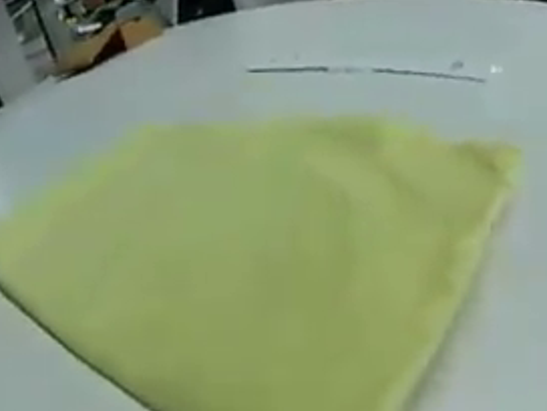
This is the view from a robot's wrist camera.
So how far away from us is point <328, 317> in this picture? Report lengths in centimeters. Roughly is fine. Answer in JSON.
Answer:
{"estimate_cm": 16}
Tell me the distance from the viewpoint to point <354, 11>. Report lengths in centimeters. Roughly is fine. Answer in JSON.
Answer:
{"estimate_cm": 78}
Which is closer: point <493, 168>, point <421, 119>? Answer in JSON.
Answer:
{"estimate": "point <493, 168>"}
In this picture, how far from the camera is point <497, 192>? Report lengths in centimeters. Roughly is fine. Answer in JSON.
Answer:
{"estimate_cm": 20}
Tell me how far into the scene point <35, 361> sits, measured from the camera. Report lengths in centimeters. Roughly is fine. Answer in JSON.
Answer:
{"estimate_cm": 19}
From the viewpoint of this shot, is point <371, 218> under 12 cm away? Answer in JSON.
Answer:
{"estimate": false}
